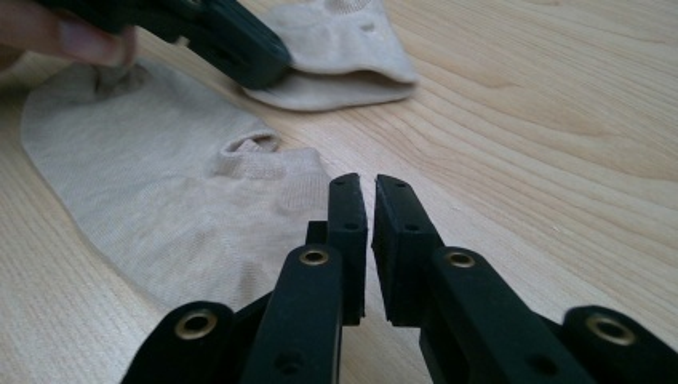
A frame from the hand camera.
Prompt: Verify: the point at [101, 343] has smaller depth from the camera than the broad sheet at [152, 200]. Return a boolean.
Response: true

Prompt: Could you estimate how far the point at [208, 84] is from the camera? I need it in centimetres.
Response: 18.5

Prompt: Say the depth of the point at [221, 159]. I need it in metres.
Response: 0.146

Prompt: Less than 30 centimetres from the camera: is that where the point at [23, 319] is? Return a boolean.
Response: true

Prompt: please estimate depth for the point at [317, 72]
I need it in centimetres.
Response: 16.9

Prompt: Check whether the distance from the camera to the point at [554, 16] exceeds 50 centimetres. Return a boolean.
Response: false

